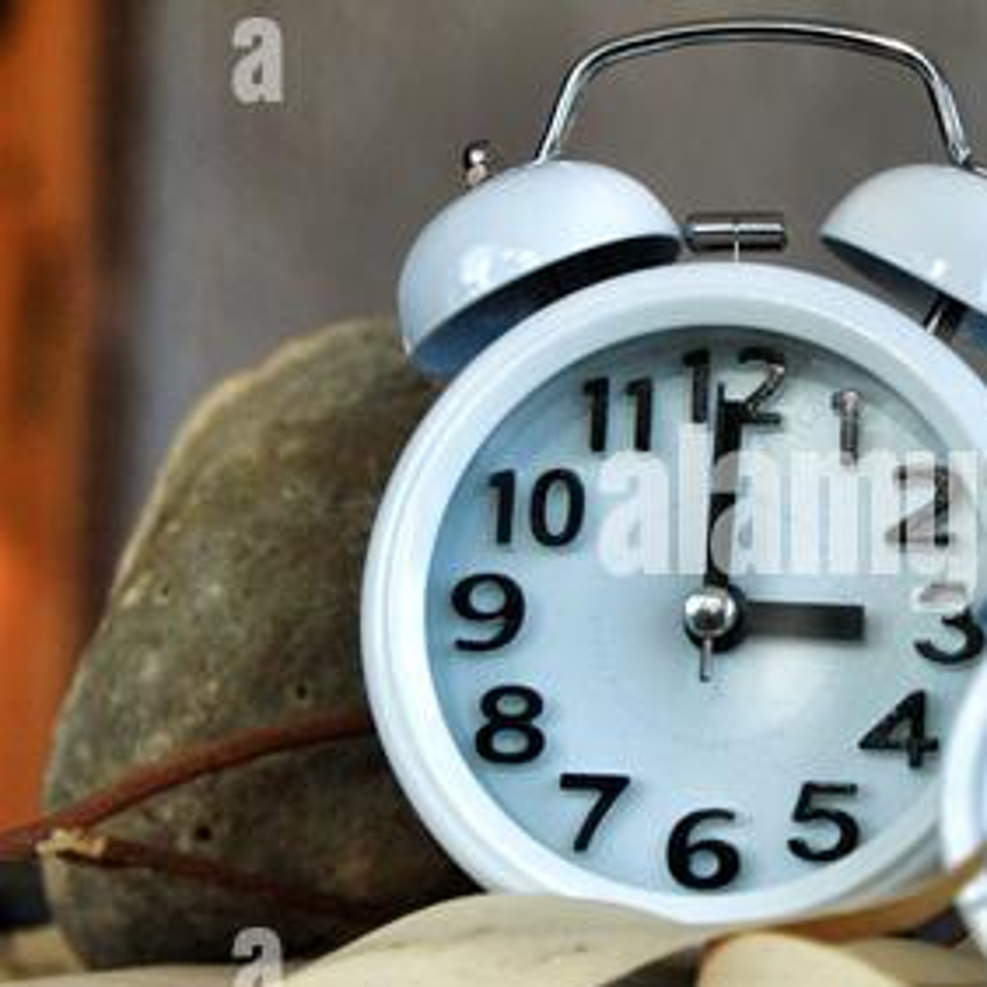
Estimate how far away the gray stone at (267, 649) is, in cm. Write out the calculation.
Endpoints: (299, 337), (299, 957)
Actual size ~ 11.5 cm
Apparent size = 957 - 337 = 620 px
Focal length ~ 4030 px
Depth = focal length * actual size / apparent size = 4030 * 11.5 / 620 = 74.8 cm
